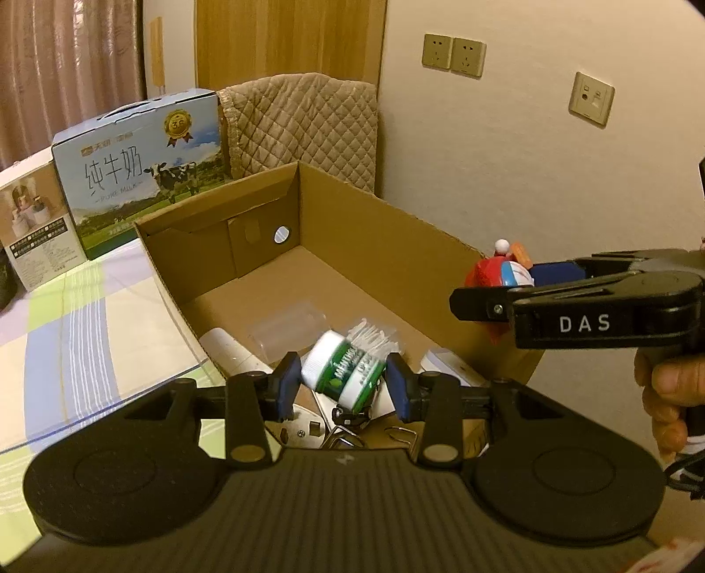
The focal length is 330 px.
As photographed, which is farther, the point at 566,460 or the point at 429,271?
the point at 429,271

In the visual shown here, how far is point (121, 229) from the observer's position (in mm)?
423

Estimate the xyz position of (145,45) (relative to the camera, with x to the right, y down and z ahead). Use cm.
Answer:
(-74.2, -86.7, 81.7)

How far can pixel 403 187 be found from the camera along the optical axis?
0.885m

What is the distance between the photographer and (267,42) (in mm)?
533

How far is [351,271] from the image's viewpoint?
40.0 centimetres

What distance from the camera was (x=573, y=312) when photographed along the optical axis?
98 mm

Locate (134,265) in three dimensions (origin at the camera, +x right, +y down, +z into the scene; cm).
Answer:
(-30.2, -2.0, 40.4)

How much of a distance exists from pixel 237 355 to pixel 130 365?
12.9 cm

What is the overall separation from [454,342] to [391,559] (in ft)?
1.008

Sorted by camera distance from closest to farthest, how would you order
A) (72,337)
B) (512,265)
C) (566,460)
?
1. (566,460)
2. (512,265)
3. (72,337)

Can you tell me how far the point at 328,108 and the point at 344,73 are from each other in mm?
129

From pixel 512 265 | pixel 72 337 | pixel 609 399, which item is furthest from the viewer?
pixel 609 399

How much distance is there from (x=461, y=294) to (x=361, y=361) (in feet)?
0.231

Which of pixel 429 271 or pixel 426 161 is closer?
pixel 429 271

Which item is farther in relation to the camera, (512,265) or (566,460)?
(512,265)

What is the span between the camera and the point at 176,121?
1.313 feet

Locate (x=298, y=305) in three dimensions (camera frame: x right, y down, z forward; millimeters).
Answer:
(-47, 26, 335)

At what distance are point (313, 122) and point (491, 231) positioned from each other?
18.99 inches

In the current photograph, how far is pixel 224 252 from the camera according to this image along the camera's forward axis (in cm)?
36.3

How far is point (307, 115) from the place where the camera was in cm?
64.8

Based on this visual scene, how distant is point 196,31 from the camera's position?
1.424ft

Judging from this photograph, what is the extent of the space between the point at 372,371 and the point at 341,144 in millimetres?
701
